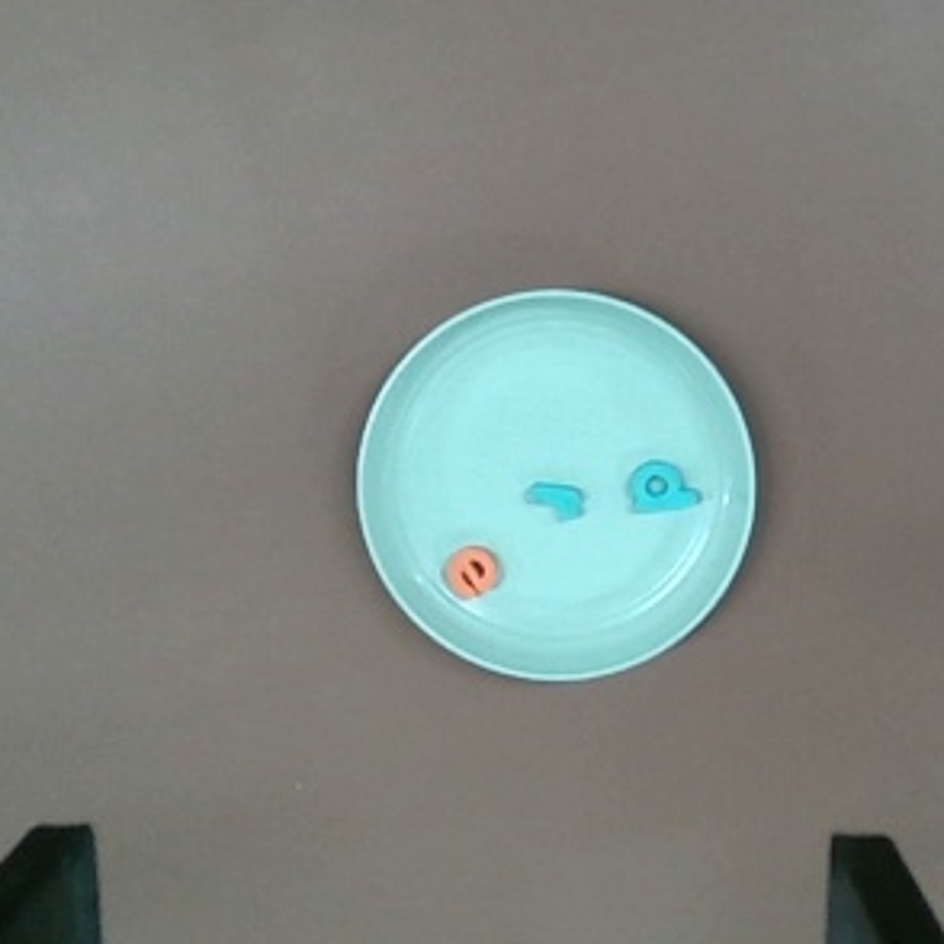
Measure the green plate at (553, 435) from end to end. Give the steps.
True size: about 19.8 cm
Endpoints: (358, 484), (752, 484)
Apparent size = 752 - 358 = 394 px
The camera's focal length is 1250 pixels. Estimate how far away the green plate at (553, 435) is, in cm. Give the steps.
Depth = focal length * true size / apparent size = 1250 * 19.8 / 394 = 62.8 cm
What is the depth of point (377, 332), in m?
0.636
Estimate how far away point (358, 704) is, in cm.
66.6
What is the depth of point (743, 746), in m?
0.662
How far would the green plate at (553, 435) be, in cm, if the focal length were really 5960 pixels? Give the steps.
Depth = focal length * true size / apparent size = 5960 * 19.8 / 394 = 299.5 cm
